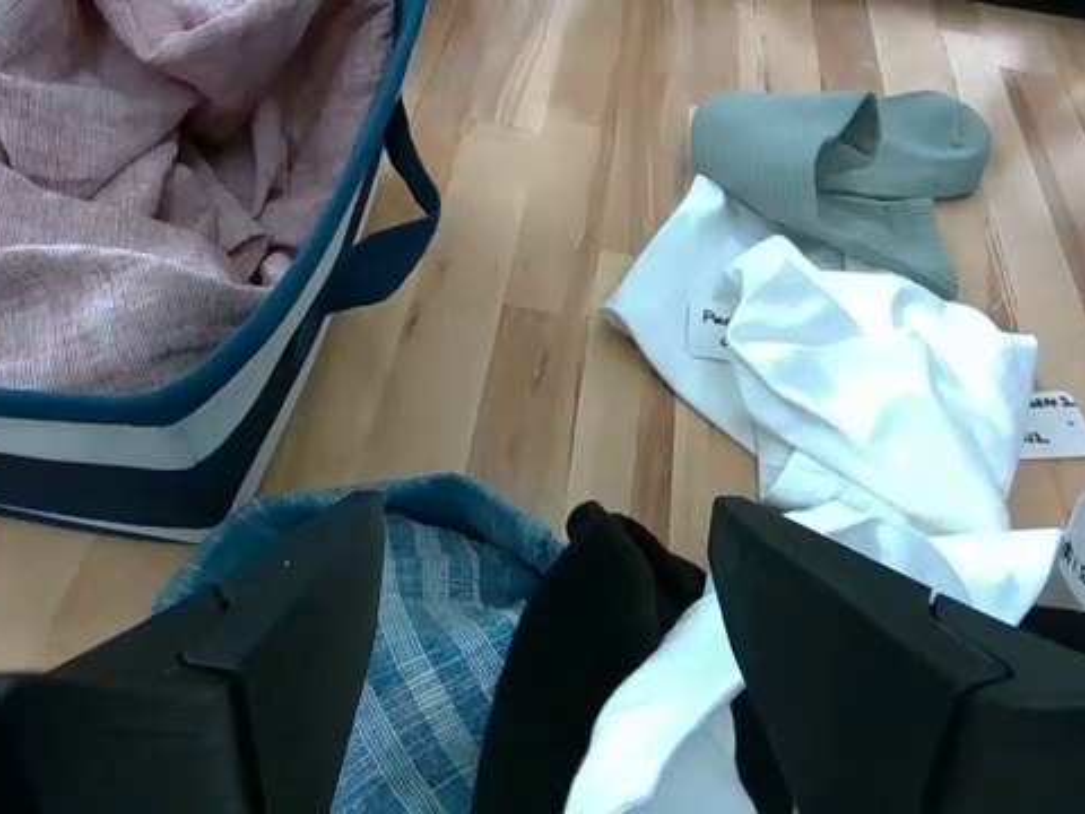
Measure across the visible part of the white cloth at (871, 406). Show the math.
Real size: about 19.2 cm
Opposite edges: (622, 285), (1012, 475)
Apparent size = sqrt((1012 - 622)^2 + (475 - 285)^2) = 434 px
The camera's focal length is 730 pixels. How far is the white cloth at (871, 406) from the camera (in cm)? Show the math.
Depth = focal length * real size / apparent size = 730 * 19.2 / 434 = 32.3 cm
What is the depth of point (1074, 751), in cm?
4.9
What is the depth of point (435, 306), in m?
0.36
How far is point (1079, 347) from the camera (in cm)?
38.5
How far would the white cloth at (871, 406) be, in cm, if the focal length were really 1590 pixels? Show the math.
Depth = focal length * real size / apparent size = 1590 * 19.2 / 434 = 70.3 cm
